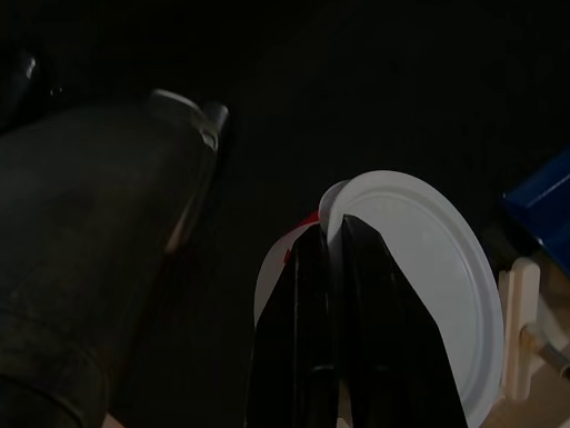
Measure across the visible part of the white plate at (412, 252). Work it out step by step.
True size: about 7.0 cm
Endpoints: (356, 178), (502, 371)
Size in the image = sqrt((502 - 356)^2 + (371 - 178)^2) = 242 px
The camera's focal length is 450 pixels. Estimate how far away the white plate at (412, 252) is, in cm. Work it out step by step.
Distance from the camera = focal length * true size / size in the image = 450 * 7.0 / 242 = 13.0 cm
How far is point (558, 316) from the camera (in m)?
0.63
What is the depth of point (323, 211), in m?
0.10
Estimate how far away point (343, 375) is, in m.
0.08
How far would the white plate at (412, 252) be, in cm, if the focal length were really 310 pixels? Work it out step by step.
Distance from the camera = focal length * true size / size in the image = 310 * 7.0 / 242 = 9.0 cm
